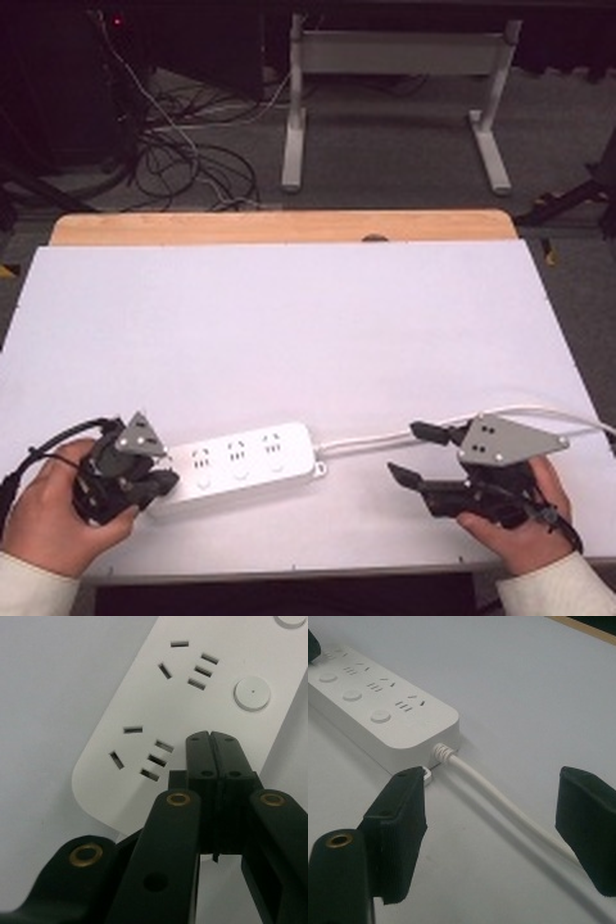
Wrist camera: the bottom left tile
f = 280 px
### Compute the depth of the round button near (252, 692) in camera coordinates. Roughly is fine.
12 cm.

